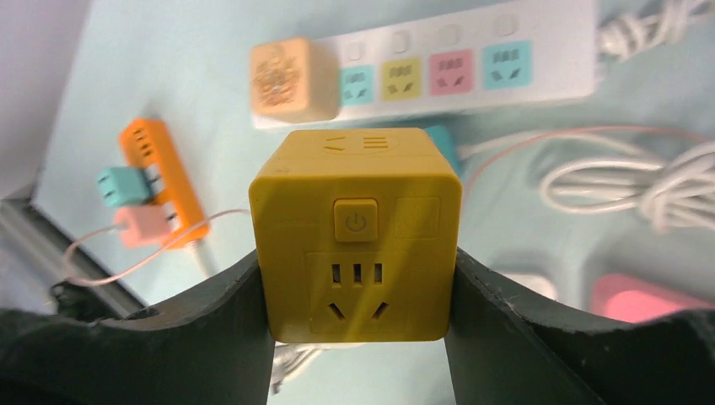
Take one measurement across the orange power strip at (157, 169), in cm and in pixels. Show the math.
Real size ~ 14.7 cm
Edge pixels: (135, 119), (184, 231)
Apparent size = sqrt((184 - 135)**2 + (231 - 119)**2) = 122 px
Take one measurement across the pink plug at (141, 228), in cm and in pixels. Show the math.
Real size ~ 4.3 cm
Edge pixels: (139, 206), (144, 245)
Apparent size = sqrt((144 - 139)**2 + (245 - 206)**2) = 39 px
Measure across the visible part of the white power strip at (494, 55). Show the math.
Real size ~ 19.7 cm
Edge pixels: (341, 71), (596, 45)
Apparent size = sqrt((596 - 341)**2 + (71 - 45)**2) = 256 px
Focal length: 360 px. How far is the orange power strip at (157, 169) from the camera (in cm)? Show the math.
Depth = focal length * real size / apparent size = 360 * 14.7 / 122 = 43.4 cm
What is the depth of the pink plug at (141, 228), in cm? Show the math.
Depth = focal length * real size / apparent size = 360 * 4.3 / 39 = 39.7 cm
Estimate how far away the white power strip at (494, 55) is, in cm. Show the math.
Depth = focal length * real size / apparent size = 360 * 19.7 / 256 = 27.7 cm
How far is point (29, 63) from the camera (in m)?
0.535
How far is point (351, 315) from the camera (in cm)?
11.2
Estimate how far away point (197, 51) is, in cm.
42.7
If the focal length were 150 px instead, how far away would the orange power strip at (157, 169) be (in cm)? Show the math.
Depth = focal length * real size / apparent size = 150 * 14.7 / 122 = 18.1 cm
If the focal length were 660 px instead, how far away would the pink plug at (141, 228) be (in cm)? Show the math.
Depth = focal length * real size / apparent size = 660 * 4.3 / 39 = 72.8 cm
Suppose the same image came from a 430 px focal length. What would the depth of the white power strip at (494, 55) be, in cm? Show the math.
Depth = focal length * real size / apparent size = 430 * 19.7 / 256 = 33.1 cm
